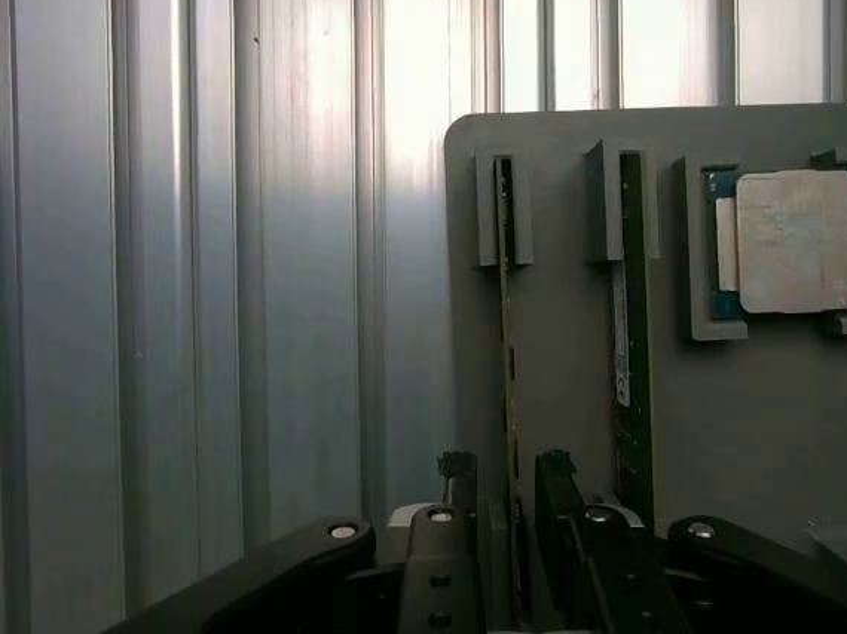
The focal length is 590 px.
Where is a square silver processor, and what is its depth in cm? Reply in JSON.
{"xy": [804, 259], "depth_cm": 17.6}
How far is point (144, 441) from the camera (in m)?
0.193
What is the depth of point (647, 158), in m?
0.162
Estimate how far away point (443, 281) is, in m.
0.192
